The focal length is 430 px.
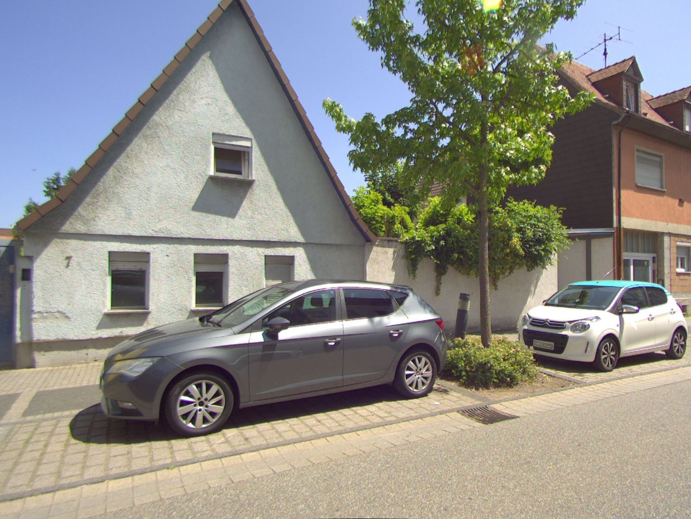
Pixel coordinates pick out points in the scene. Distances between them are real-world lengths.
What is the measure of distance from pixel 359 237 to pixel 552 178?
34.4 feet

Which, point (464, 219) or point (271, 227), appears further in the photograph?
point (464, 219)

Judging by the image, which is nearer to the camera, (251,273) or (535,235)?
(251,273)

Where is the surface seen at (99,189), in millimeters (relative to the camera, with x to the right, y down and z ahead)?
(-4210, -1158, 7511)

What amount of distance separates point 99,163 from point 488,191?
6837mm

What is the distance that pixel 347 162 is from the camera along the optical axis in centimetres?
648

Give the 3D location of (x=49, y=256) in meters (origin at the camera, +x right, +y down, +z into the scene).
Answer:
(-4.84, -0.05, 7.22)

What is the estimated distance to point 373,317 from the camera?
17.0ft

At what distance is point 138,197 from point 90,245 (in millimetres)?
1113

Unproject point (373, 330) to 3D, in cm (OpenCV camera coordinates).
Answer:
(34, 80, 503)

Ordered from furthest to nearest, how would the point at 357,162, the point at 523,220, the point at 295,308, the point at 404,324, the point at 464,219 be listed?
the point at 464,219, the point at 523,220, the point at 357,162, the point at 295,308, the point at 404,324

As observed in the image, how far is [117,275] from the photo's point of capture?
26.0 ft

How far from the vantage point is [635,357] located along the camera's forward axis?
7.76 metres

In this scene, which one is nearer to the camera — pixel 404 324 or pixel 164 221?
pixel 404 324

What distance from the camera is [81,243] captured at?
743 cm

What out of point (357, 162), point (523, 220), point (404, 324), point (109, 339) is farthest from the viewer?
point (523, 220)

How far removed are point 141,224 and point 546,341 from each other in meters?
7.44

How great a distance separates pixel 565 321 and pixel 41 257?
8.76 meters

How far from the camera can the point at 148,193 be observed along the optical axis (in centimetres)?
788

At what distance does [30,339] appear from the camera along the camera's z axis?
7.06 meters

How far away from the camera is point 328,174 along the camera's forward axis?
30.5 ft

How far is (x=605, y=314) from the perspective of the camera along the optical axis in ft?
23.2

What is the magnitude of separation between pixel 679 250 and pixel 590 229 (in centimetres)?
664
